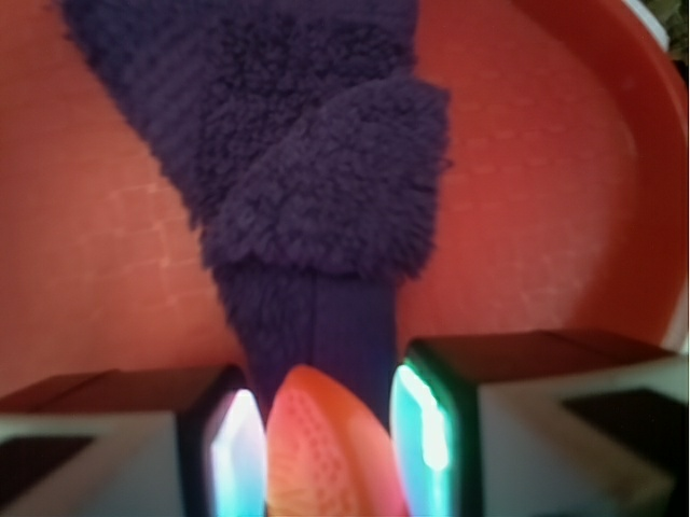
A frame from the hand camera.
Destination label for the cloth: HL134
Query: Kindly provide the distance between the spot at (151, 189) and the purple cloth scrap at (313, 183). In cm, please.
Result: 4
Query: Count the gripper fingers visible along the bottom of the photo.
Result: There are two gripper fingers visible.
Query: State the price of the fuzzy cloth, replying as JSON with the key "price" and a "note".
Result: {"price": null, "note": "The price can't be told from the photo."}
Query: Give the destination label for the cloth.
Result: The destination label for the cloth is HL134.
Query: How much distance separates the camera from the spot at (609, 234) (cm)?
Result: 9
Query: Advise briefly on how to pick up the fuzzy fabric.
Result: Pinch a raised fold and lift gently.
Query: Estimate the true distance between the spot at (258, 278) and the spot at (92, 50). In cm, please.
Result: 7
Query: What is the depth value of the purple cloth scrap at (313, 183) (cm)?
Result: 8
